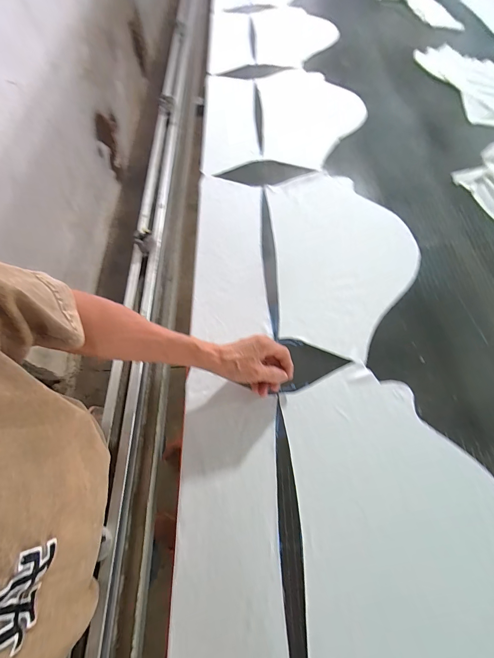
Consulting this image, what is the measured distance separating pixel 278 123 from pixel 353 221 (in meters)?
0.708

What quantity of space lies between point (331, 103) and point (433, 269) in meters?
0.819

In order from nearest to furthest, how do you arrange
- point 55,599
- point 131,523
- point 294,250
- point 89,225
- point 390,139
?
point 55,599 → point 131,523 → point 294,250 → point 390,139 → point 89,225

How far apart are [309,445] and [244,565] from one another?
176mm

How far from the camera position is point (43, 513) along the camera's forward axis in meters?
0.237

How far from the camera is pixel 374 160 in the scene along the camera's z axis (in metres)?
0.765

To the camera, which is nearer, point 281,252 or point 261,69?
point 281,252

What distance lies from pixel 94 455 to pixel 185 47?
149.6 centimetres

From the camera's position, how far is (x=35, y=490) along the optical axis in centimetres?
23.1

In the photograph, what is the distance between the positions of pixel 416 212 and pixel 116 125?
1623 millimetres

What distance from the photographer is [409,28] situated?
4.187ft

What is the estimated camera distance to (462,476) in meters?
0.420

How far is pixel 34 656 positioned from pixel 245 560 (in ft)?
0.754

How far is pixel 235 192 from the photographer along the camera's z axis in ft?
2.357

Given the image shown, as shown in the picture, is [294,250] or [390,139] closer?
[294,250]

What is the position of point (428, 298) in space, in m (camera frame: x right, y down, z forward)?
(0.341, -0.057, 0.562)

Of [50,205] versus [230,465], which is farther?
[50,205]

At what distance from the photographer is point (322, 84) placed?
1.005 meters

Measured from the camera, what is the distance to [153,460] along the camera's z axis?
458mm

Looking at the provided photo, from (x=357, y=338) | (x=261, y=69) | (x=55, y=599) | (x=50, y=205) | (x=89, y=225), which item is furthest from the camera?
(x=89, y=225)

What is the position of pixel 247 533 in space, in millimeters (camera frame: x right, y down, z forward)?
(0, 273, 400)

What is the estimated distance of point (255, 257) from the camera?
62.9 cm

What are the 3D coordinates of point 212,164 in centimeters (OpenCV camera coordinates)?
(-13.7, -64.6, 117.2)
